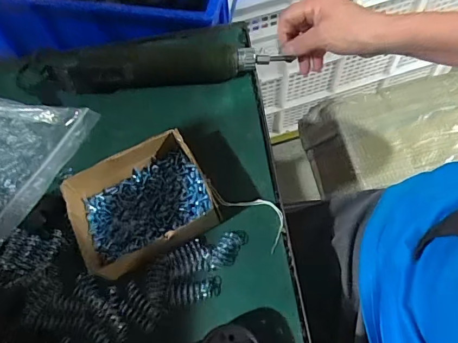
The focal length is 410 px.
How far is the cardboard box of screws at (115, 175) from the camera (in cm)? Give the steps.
Endpoints: (75, 237), (201, 172)
Physical span ≈ 13.7 cm
Span in pixels = √((201 - 75)² + (237 - 172)²) = 142 px
Distance from the camera = focal length · physical span / span in pixels = 410 · 13.7 / 142 = 39.6 cm
